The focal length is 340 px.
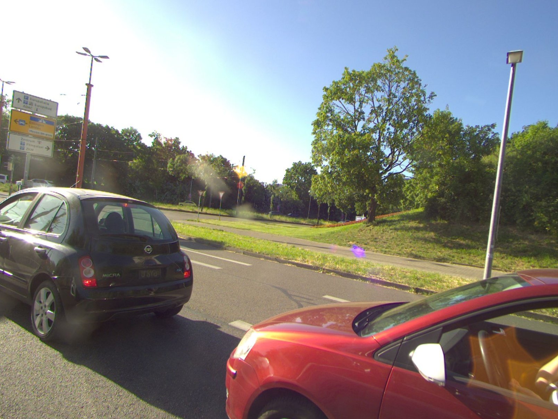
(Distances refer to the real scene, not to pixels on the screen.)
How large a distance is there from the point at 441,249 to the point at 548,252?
4.35m

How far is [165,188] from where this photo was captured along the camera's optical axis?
7432 centimetres

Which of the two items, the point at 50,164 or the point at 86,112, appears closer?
the point at 86,112

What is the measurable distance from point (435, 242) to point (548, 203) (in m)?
5.79

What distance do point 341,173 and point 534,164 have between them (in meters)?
11.4

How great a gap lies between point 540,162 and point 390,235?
30.5 ft

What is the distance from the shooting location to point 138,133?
7459 cm

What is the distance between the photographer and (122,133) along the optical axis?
242ft

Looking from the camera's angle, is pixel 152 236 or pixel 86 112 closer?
pixel 152 236

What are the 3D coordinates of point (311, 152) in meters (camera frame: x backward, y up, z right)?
(-22.42, 3.53, 2.13)

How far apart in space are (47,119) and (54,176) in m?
52.9

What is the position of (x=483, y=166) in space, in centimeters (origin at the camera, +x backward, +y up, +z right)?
(-2277, 273, 1362)

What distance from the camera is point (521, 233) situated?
57.1ft

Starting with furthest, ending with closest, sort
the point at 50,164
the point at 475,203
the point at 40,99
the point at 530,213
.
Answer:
the point at 50,164 → the point at 40,99 → the point at 475,203 → the point at 530,213

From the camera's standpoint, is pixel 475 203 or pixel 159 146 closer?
pixel 475 203

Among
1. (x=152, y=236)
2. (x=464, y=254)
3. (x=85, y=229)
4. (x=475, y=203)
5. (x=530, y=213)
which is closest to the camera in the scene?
(x=85, y=229)

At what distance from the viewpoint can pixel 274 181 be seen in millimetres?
52652

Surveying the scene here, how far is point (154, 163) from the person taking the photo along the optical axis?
7394cm

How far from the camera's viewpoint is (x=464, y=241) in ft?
58.3

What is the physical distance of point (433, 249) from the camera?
1741 centimetres

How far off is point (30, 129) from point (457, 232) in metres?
25.1

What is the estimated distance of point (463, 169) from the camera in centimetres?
2001

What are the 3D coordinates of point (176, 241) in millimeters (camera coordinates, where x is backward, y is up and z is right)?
(-4376, -392, -1293)
